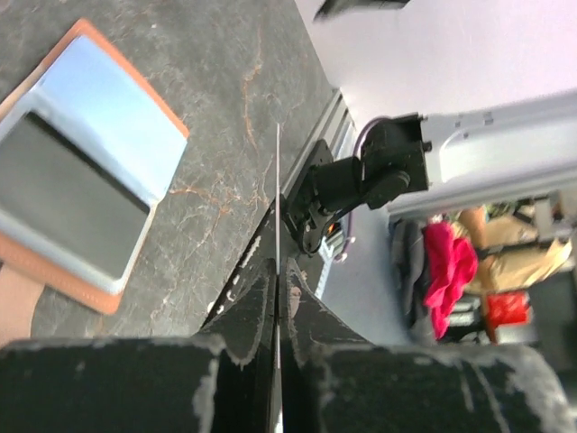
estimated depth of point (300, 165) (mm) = 504
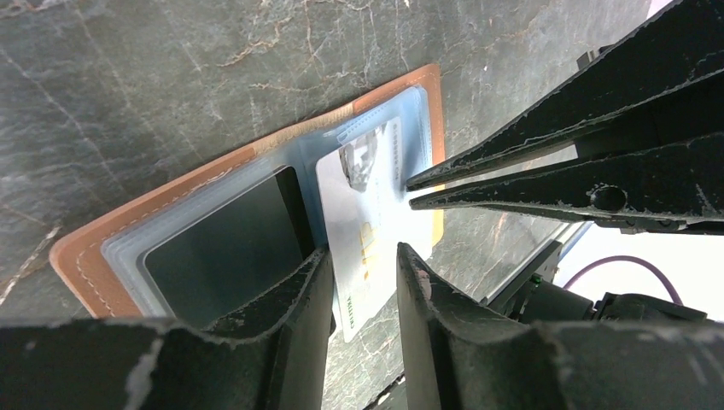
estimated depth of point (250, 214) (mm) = 120
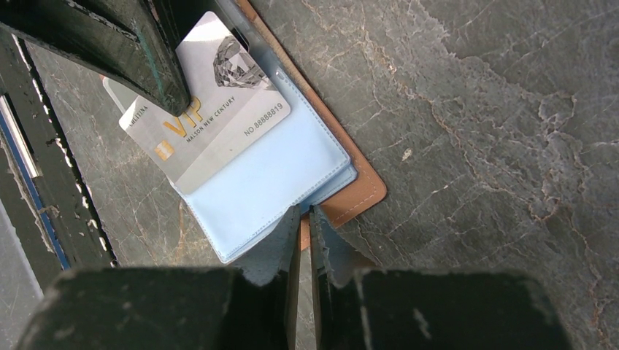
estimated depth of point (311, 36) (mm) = 139
